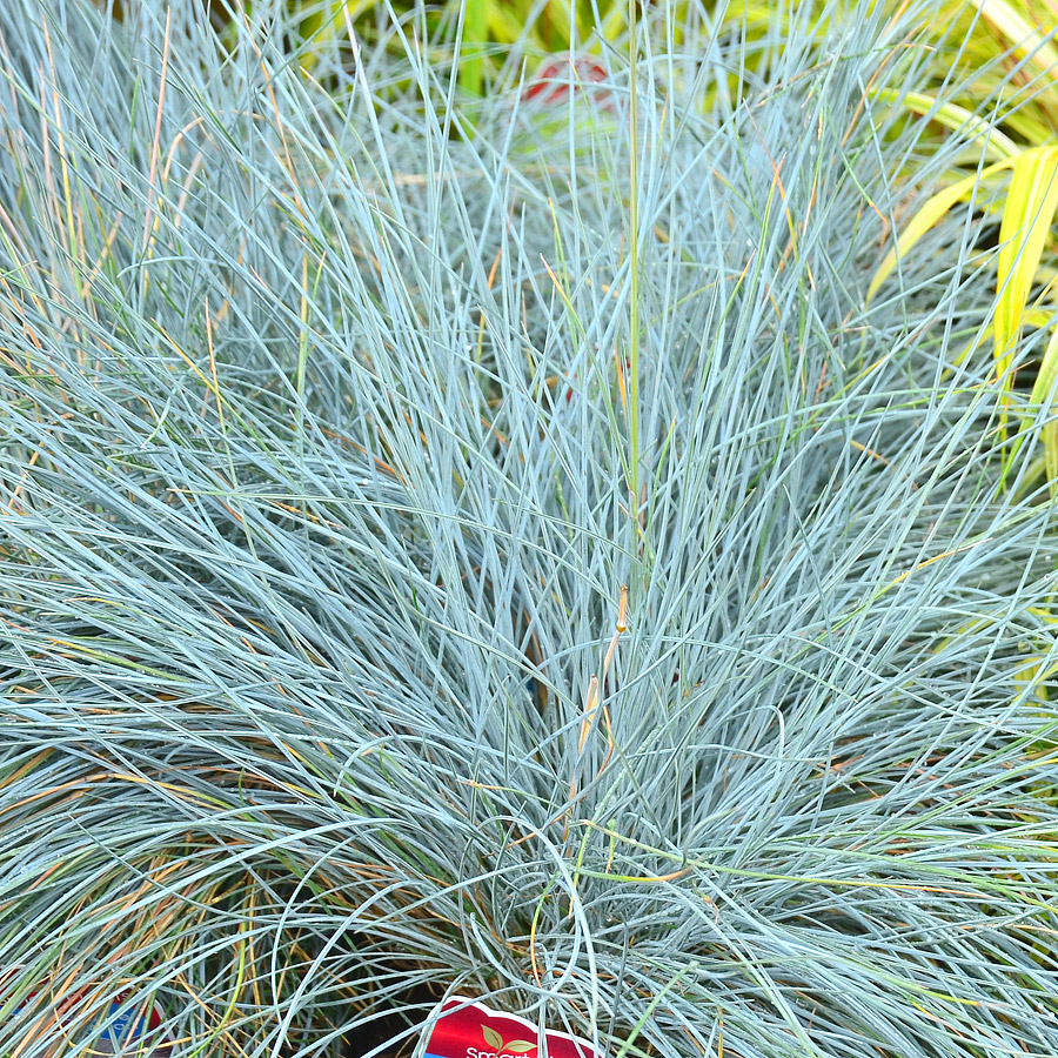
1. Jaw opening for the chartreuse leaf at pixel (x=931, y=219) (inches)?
About 0.4 inches, judging by the image.
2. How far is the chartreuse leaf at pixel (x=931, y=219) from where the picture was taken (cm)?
86.9 centimetres.
